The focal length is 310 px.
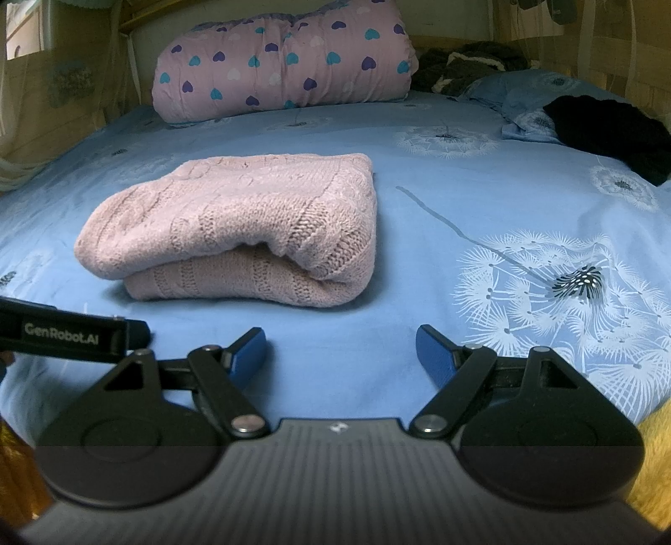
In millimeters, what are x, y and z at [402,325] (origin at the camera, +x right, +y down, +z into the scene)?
(33, 36, 163)

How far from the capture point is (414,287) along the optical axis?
18.6 cm

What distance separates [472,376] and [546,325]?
0.108m

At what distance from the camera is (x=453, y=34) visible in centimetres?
109.7

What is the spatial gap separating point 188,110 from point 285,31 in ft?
1.305

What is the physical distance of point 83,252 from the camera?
0.163 meters

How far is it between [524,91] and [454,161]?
0.539 meters

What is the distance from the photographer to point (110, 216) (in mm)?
177

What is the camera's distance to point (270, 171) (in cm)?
22.3

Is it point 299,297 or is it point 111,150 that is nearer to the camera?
point 299,297

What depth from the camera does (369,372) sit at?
140mm

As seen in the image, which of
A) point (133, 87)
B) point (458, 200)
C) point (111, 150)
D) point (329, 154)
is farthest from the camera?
point (133, 87)

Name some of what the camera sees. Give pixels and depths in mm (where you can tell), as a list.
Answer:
- black garment (612, 134)
- rolled quilt (281, 63): 763 mm

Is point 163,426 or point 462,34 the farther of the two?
point 462,34

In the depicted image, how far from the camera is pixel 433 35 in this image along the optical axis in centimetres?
111.4

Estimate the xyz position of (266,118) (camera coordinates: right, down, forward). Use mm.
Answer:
(-210, -392, 791)

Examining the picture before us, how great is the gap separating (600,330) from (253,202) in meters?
0.207

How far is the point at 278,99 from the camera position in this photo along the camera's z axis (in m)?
0.836
